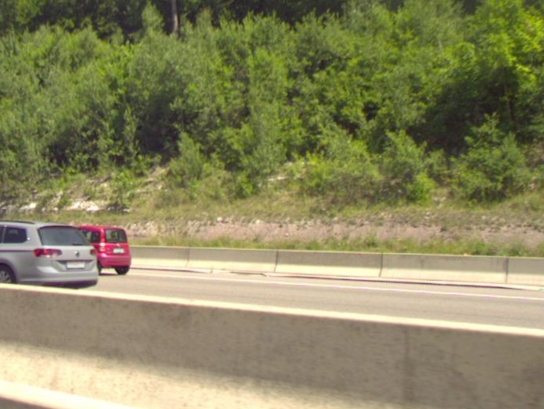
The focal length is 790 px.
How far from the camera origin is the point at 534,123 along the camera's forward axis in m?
32.7

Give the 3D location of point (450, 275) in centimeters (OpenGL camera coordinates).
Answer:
(501, -203, -2486)

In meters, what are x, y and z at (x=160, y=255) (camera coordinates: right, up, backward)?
(-1.74, -0.79, -12.31)

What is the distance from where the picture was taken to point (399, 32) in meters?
40.9

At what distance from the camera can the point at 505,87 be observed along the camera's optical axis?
34.3 metres

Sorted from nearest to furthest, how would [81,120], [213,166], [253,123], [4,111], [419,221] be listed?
[419,221]
[253,123]
[213,166]
[81,120]
[4,111]

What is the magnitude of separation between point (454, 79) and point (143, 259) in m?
24.0

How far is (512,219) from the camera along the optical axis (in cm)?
2986

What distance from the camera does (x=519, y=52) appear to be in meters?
34.7

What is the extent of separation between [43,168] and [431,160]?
20959mm

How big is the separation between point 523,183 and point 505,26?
22.6 feet

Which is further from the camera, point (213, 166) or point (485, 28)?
point (213, 166)

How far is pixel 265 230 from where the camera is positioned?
3340 centimetres

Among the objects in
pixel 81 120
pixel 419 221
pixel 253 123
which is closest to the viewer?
pixel 419 221

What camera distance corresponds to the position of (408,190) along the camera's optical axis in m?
33.5

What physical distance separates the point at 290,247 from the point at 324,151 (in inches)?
311

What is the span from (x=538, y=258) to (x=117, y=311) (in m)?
18.4

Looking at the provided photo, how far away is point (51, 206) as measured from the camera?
41417 millimetres

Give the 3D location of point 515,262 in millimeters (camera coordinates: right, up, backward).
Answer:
(6589, -1561, -24245)

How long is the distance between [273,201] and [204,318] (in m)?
22.6

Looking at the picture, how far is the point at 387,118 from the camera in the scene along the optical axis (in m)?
36.8

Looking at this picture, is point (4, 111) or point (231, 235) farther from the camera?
point (4, 111)

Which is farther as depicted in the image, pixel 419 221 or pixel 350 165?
pixel 350 165
